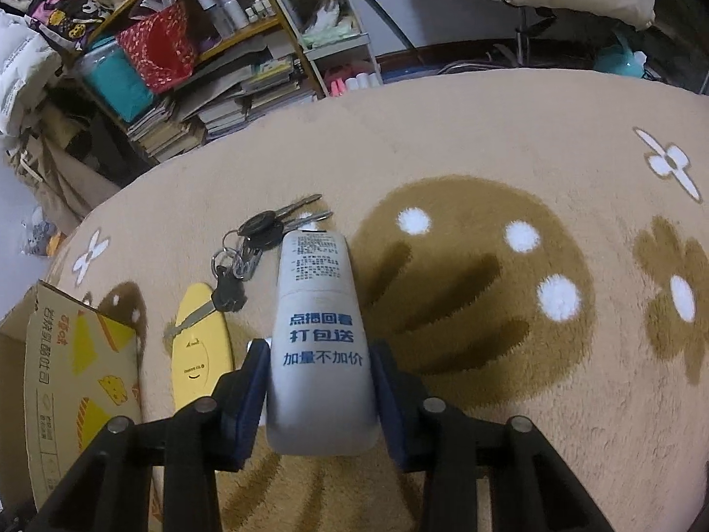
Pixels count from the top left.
1. Do you know how wide the white oblong case is? In cm, please. Leave out the unit.
3.6
2. the white oblong case vs the cardboard box, which is further away
cardboard box
